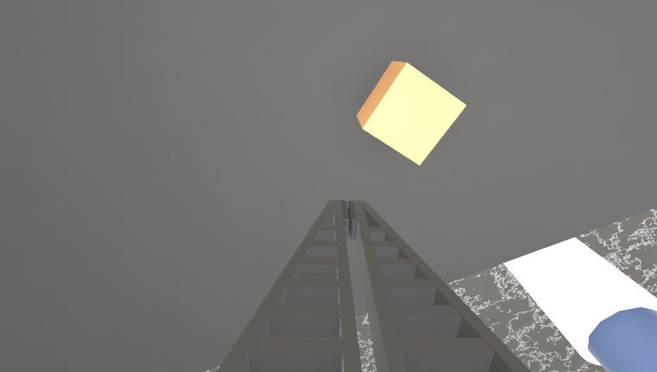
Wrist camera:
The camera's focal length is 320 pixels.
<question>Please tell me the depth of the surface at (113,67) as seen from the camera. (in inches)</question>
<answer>Depth: 9.2 inches.</answer>
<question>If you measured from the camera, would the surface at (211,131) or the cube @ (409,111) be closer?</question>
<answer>Should be the cube @ (409,111).</answer>
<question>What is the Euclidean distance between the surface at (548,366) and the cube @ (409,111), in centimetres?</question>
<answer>My estimate is 205.6 centimetres.</answer>
